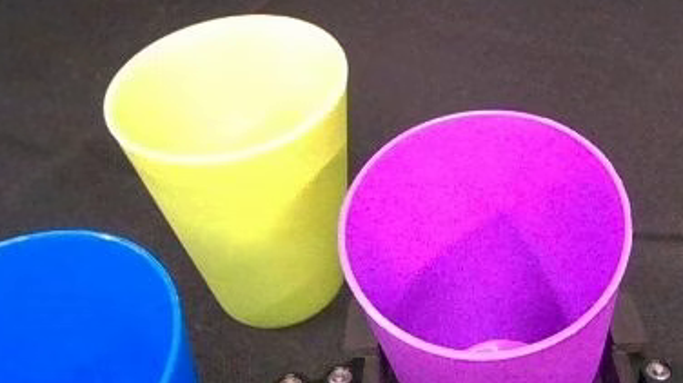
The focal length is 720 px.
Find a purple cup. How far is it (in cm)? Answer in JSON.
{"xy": [485, 271], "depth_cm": 18.4}
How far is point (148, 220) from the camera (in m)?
0.264
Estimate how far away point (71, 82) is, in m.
0.333
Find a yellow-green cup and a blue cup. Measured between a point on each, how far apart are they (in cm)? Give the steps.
Yellow-green cup: pixel (233, 162), depth ≈ 16.8 cm
Blue cup: pixel (31, 382), depth ≈ 16.8 cm
Offset in the image plane ≈ 7.1 cm
Depth offset = 16.8 - 16.8 = 0.0 cm
Distance = √(offset in the image plane² + depth offset²) = √(7.1² + 0.0²) = 7.1 cm
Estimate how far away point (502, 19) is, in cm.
36.3
